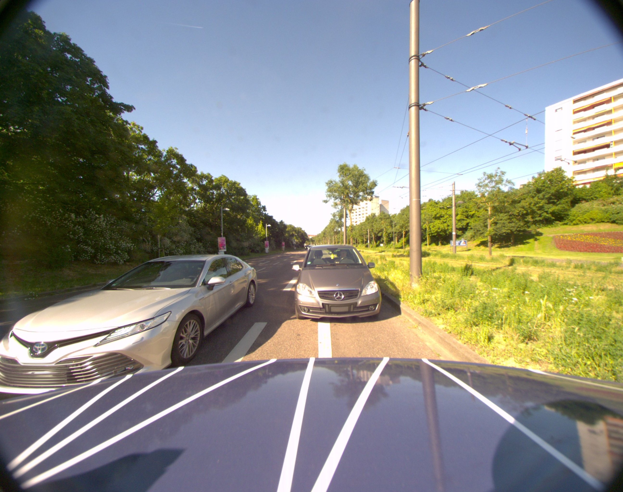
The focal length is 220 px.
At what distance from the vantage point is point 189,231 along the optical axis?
25.6 metres

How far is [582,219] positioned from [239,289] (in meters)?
51.9

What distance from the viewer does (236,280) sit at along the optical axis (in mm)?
5122

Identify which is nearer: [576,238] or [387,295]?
[387,295]

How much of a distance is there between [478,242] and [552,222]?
10261 millimetres

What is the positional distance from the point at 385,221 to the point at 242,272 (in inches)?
1877

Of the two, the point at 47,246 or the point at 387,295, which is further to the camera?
the point at 47,246

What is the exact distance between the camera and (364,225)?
6233 cm

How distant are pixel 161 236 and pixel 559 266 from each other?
30.5 metres

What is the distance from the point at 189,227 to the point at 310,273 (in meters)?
26.2

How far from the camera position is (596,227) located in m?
31.9

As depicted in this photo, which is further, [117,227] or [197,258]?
[197,258]

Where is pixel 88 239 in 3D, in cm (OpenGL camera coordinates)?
(-1427, 60, -1394)

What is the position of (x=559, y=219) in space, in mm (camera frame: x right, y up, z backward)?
(40288, 4776, -35751)

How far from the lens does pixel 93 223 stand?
16.0m

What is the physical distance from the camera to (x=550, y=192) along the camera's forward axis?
34.5 meters

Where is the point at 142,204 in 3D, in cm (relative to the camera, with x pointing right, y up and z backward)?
(-1772, 461, -2273)

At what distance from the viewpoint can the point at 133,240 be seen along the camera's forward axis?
17.6 metres

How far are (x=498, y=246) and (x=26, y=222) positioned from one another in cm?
5199

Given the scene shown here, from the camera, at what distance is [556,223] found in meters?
35.7

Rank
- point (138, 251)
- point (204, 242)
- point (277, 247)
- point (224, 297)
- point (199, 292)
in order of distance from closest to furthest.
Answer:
point (199, 292)
point (224, 297)
point (138, 251)
point (204, 242)
point (277, 247)

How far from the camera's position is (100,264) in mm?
14268

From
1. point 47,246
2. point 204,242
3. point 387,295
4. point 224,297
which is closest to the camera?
point 224,297
